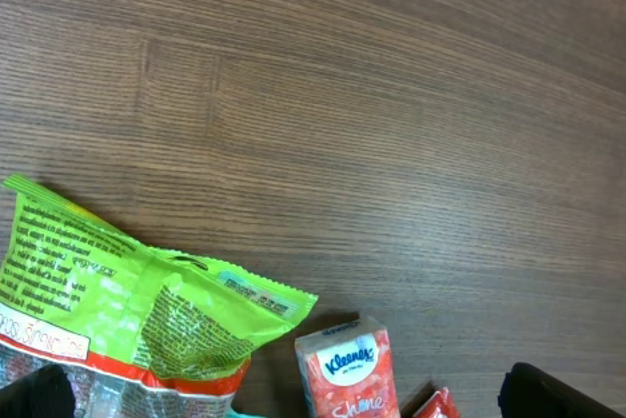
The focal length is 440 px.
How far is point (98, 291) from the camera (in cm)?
18.4
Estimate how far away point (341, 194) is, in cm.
26.3
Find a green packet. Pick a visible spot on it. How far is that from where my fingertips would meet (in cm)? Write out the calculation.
Where the fingertips would meet: at (284, 388), depth ≈ 9.5 cm
Green packet: at (150, 314), depth ≈ 18.5 cm
Ahead = object depth - fingertip depth = 18.5 - 9.5 = 9.0 cm
Right of the fingertips ≈ -5.8 cm
Down from the fingertips ≈ 0.0 cm
Distance = √(ahead² + right² + down²) = √(9.0² + (-5.8)² + 0.0²) = 10.7 cm
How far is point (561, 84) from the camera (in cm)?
32.3
